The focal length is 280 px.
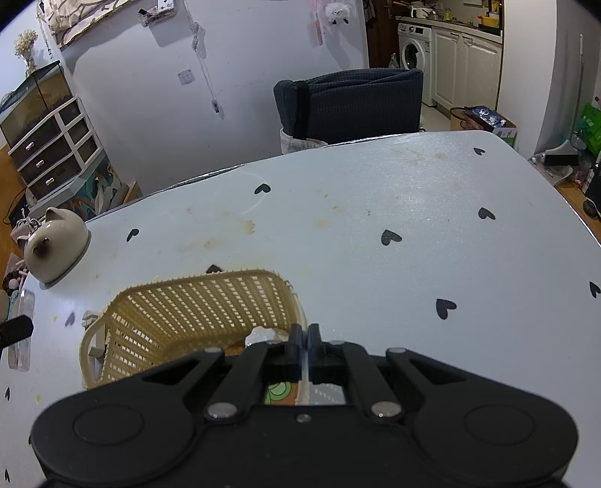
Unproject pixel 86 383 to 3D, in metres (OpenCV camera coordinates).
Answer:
(-0.187, 0.105, 0.166)

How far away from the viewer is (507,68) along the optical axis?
41.00 inches

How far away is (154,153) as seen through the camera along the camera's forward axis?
0.991 metres

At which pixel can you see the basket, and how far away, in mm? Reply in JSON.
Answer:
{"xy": [195, 300], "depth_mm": 236}

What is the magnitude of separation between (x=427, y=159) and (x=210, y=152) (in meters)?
0.905

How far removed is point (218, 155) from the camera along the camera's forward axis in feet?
3.488

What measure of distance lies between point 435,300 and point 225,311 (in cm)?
21.6

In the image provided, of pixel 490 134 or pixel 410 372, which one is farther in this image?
pixel 490 134

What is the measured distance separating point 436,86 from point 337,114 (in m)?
2.060

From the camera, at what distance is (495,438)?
3.9 centimetres

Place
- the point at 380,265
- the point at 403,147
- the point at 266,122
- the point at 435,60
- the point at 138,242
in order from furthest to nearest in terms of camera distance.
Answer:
the point at 435,60 > the point at 266,122 > the point at 403,147 > the point at 138,242 > the point at 380,265

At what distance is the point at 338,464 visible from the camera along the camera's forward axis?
0.133 ft

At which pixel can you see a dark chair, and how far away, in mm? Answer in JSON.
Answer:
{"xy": [349, 104], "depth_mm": 575}

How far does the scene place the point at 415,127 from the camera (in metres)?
0.644

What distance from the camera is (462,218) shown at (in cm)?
34.2

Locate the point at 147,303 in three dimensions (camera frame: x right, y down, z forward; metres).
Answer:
(-0.153, 0.041, 0.236)

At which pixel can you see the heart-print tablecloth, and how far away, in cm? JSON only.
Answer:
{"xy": [375, 207], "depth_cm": 37.8}

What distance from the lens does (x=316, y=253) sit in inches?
13.51

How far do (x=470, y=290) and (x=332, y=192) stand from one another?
0.791 ft

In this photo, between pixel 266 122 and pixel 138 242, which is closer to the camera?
pixel 138 242
